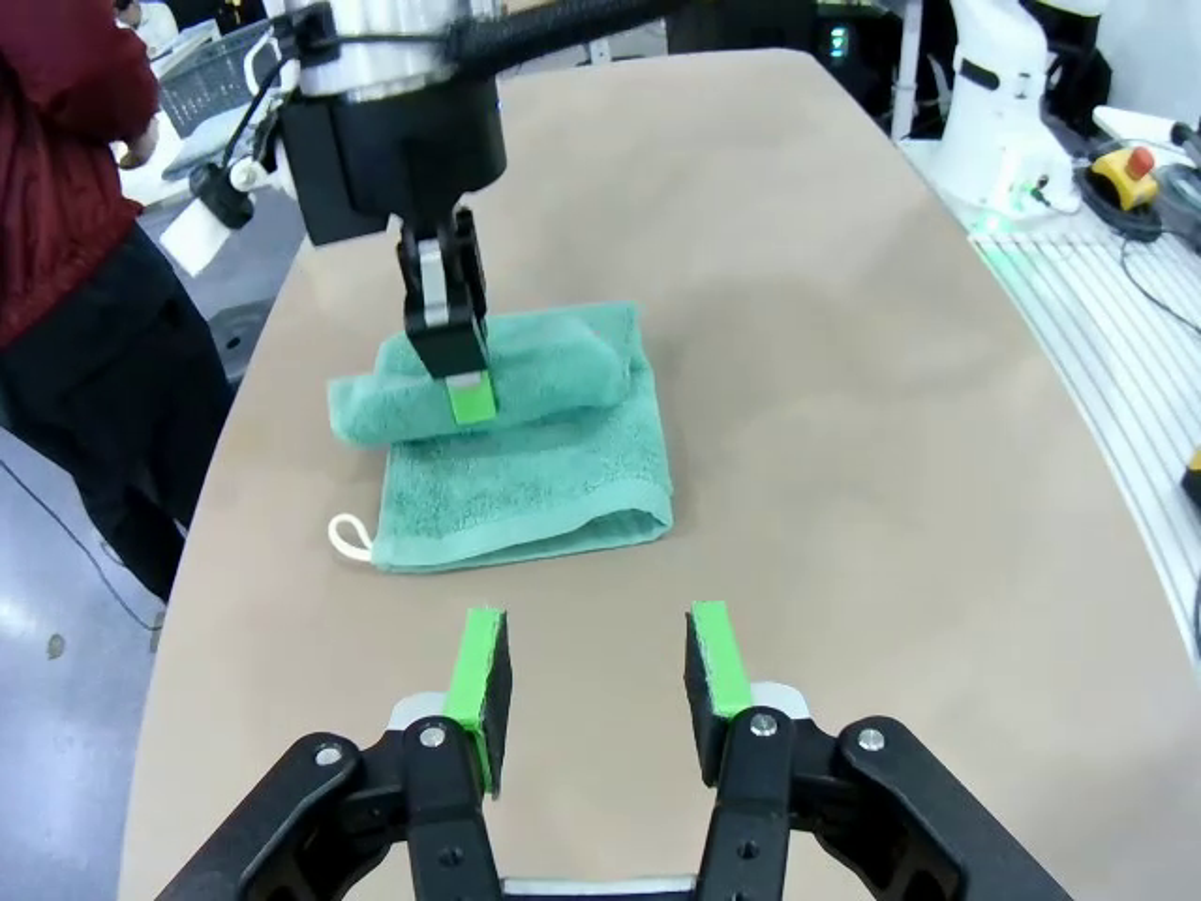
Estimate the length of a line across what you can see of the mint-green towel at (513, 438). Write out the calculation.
True size ≈ 16.7 cm
Edges: (386, 460), (657, 415)
Size in the image = √((657 - 386)² + (460 - 415)²) = 275 px
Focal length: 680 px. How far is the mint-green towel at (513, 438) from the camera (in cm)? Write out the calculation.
Distance from the camera = focal length × true size / size in the image = 680 × 16.7 / 275 = 41.3 cm
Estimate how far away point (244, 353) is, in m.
1.278
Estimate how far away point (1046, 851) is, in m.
0.224
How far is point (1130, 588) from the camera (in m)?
0.290
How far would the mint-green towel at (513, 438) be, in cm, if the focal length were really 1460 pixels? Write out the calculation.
Distance from the camera = focal length × true size / size in the image = 1460 × 16.7 / 275 = 88.7 cm
